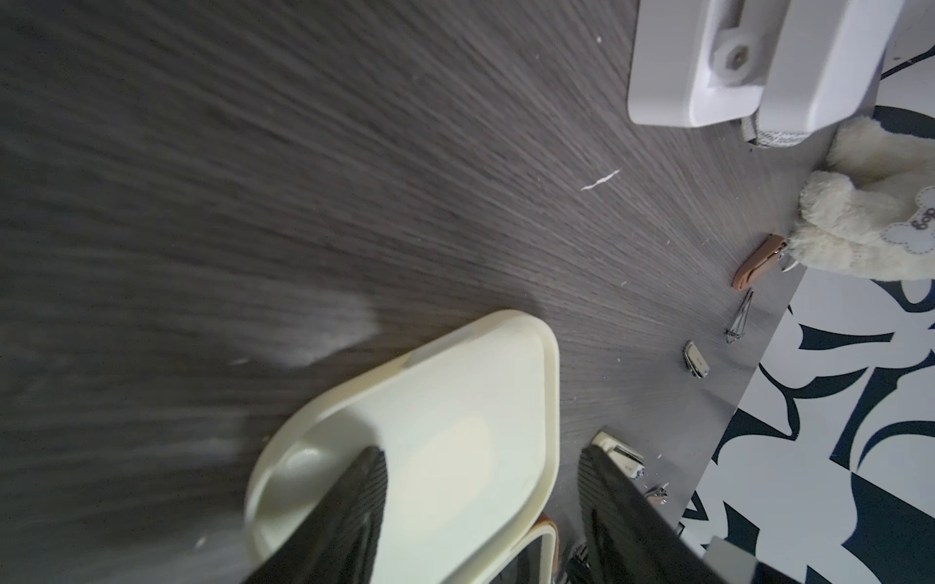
Determine the left-right offset of the lid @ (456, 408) from the fingertips.
0.6 cm left

How far does the hand need to go straight ahead to be even with the lid?
1.8 cm

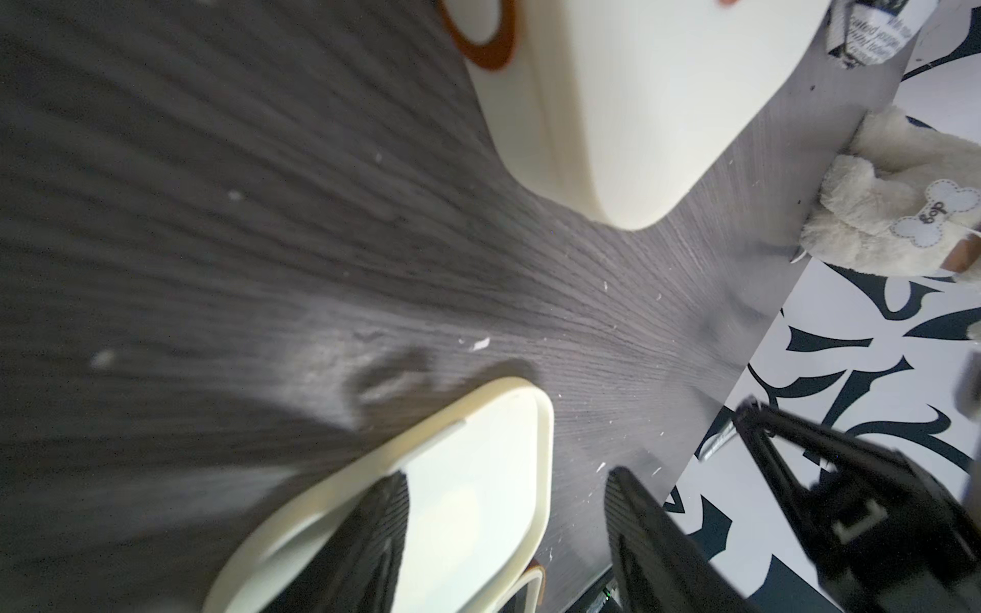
Determine the left-right offset of the lid @ (475, 458) from the fingertips.
0.8 cm left

How far does the hand need to go straight ahead to be even with the lid @ (475, 458)?
1.7 cm

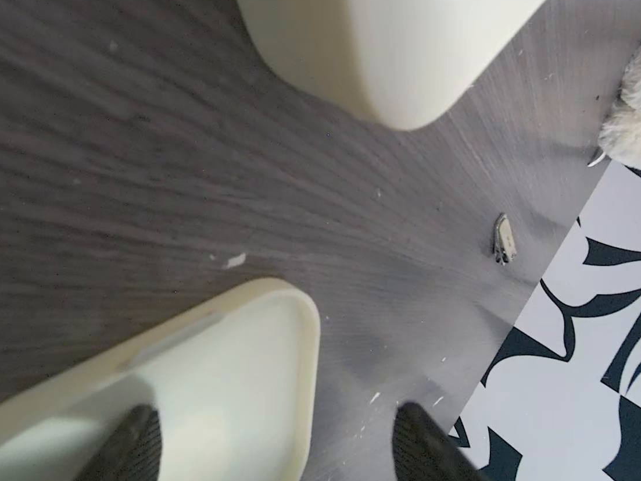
Determine the left-right offset of the lid @ (221, 369) from the fingertips.
1.2 cm left

How far does the hand need to go straight ahead to be even with the lid @ (221, 369)?
1.3 cm

